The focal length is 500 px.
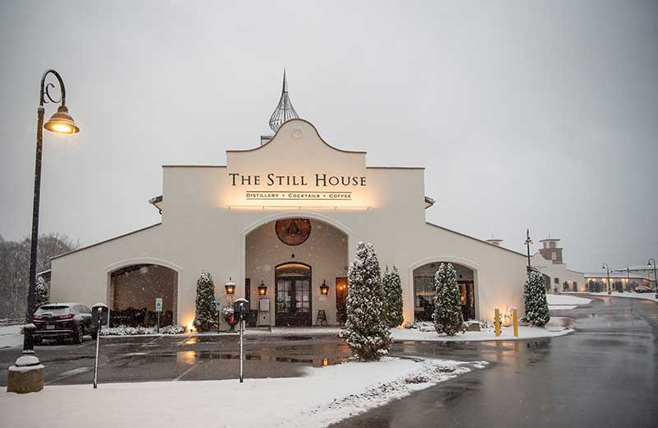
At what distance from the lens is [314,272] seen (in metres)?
25.1

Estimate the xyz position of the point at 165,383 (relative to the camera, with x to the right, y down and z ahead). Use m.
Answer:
(-3.17, 3.28, 9.60)

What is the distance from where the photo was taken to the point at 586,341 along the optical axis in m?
16.0

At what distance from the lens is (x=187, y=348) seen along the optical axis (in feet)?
52.1

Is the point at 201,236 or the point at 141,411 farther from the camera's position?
the point at 201,236

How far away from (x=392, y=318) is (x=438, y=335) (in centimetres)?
288

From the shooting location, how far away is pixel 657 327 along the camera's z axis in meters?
19.9

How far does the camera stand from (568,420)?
6.87 m

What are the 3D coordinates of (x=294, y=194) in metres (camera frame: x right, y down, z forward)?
(-1.57, -0.89, 22.84)

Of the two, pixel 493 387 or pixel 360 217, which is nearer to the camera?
pixel 493 387

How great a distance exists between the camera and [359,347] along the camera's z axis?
1195 cm

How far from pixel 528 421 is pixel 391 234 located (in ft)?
53.8

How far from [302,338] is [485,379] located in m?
10.0

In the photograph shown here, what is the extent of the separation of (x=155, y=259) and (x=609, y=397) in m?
18.4

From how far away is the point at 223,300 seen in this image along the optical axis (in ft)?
71.6

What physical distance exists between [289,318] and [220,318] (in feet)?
14.0

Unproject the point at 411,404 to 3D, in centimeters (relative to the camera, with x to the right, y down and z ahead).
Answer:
(131, 302, 786)

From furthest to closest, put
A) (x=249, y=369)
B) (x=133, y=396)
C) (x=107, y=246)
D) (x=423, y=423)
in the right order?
(x=107, y=246) > (x=249, y=369) > (x=133, y=396) > (x=423, y=423)

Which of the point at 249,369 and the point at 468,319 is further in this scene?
the point at 468,319

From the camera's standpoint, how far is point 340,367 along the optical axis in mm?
11328

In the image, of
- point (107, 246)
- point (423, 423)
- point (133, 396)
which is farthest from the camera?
point (107, 246)

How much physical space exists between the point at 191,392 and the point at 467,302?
18.4 m

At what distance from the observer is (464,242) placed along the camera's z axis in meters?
23.3
